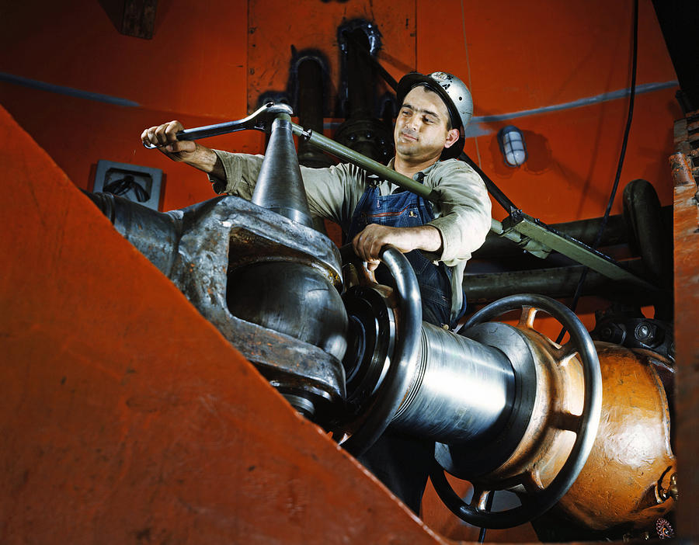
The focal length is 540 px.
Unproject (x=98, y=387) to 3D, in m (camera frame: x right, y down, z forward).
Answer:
(-0.21, 0.09, 0.45)

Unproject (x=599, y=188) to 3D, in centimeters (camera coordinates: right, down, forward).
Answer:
(122, -41, 263)

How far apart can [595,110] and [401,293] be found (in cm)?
233

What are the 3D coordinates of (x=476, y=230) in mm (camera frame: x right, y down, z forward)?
(348, -116, 1483)

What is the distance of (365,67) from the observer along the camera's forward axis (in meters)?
2.80

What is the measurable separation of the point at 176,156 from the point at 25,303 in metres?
1.18

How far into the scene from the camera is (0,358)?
1.43 ft

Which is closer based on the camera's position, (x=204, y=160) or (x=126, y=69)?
(x=204, y=160)

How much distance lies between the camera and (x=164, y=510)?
1.42 ft

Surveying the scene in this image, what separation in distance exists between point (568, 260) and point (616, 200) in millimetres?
356

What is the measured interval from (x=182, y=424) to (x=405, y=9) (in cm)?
297

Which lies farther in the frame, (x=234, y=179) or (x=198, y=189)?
(x=198, y=189)

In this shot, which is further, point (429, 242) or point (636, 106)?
point (636, 106)

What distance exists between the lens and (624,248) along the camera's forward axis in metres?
2.64

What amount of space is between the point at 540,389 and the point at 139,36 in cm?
239

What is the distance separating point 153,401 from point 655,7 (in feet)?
11.8

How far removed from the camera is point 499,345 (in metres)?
1.32

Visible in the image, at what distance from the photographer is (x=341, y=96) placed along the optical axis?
2.83 m

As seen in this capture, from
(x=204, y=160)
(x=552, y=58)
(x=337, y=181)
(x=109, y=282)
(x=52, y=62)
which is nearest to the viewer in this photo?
(x=109, y=282)

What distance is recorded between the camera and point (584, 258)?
2.27 meters

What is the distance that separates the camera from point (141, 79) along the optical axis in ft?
8.24

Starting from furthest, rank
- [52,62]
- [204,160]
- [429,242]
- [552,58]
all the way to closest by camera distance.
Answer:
[552,58] → [52,62] → [204,160] → [429,242]

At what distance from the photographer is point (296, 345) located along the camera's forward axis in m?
0.71
